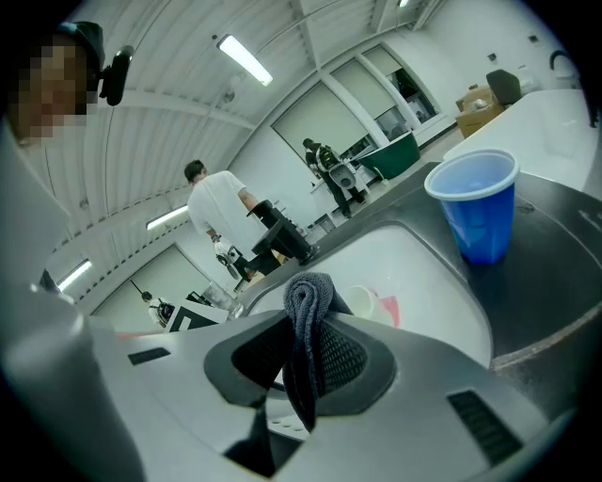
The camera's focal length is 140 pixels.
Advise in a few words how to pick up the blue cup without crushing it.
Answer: Grip its sides gently, keeping it upright.
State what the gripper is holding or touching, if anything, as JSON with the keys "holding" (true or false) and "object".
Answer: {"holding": true, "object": "folded dark grey cloth"}
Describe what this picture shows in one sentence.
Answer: A wrist-camera view shows a gripper with a folded dark grey cloth above a white sink, with a blue cup on the dark counter and several people working in a white-walled room behind.
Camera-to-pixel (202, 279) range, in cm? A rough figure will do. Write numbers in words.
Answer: three hundred ninety-five centimetres
